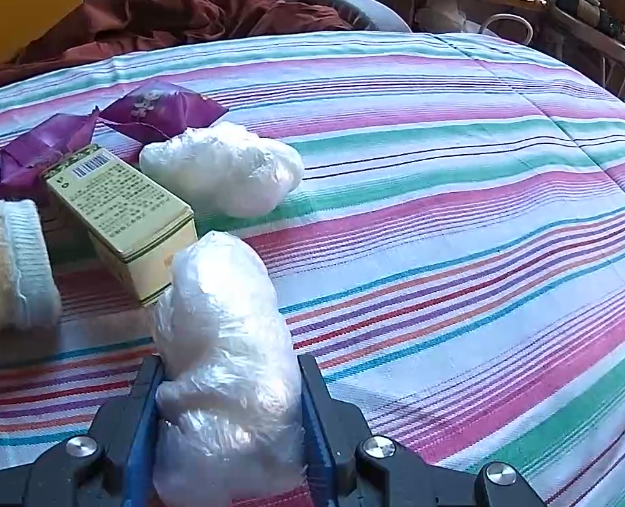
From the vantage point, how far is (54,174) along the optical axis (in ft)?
0.474

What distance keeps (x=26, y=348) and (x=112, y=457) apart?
0.080 m

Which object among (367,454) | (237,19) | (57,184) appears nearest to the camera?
(367,454)

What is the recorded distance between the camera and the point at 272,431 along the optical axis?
0.088 m

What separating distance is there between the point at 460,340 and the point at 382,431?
0.159 ft

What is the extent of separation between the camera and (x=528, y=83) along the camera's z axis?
0.358 m

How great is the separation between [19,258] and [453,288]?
0.161m

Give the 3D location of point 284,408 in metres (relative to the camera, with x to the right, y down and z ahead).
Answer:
(-0.005, 0.035, 0.091)

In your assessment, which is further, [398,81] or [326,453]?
[398,81]

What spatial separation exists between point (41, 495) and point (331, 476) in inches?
2.17

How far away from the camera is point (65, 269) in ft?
0.486

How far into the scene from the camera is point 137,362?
0.124m

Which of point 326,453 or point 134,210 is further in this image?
point 134,210

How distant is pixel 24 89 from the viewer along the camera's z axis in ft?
0.853

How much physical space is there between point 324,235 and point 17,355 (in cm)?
13.1

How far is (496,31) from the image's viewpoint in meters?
0.812

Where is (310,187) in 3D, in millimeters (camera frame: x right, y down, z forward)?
(-1, -31, 199)

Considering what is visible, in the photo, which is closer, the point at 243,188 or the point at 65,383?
the point at 65,383

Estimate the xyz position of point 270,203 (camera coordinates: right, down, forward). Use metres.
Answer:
(-0.017, -0.020, 0.169)

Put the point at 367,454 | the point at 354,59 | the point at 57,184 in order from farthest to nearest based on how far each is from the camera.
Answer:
the point at 354,59, the point at 57,184, the point at 367,454

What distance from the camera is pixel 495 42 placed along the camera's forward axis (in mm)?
445

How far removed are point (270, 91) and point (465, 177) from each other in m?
0.140

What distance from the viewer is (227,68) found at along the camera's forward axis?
0.953ft
